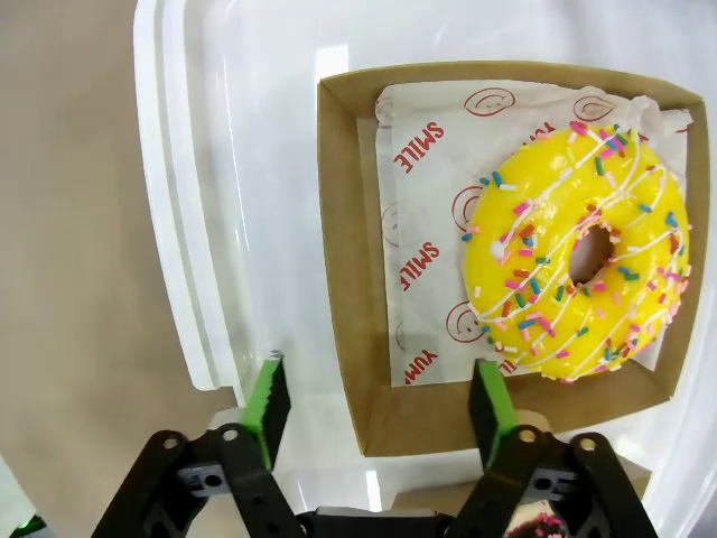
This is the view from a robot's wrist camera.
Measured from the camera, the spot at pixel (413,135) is 139 millimetres away.
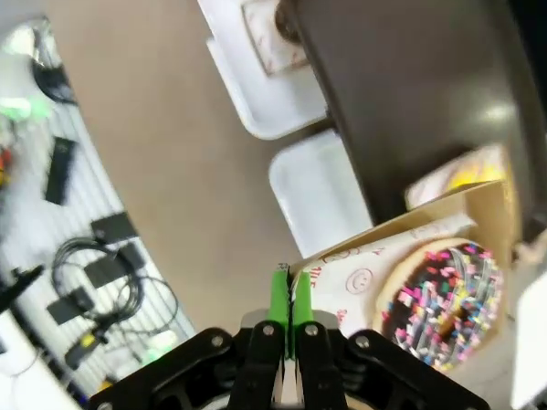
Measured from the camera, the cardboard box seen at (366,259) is 161 millimetres away.
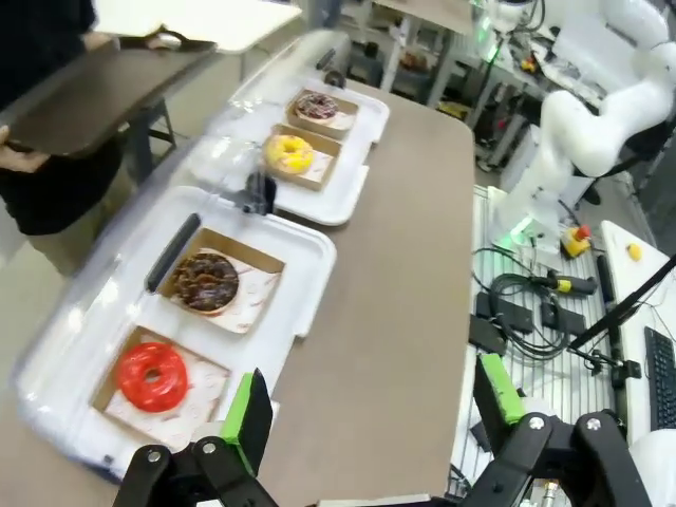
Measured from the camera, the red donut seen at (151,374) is 420 millimetres away.
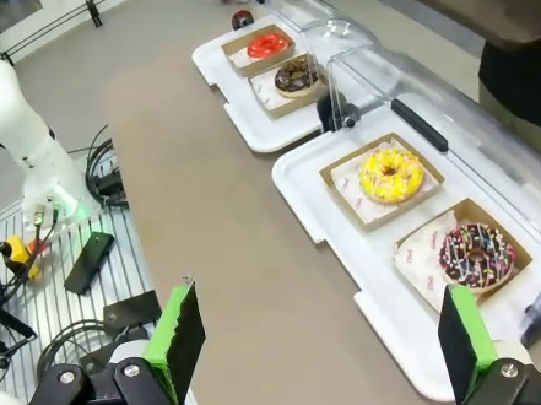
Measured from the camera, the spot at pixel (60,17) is 3628 millimetres away.
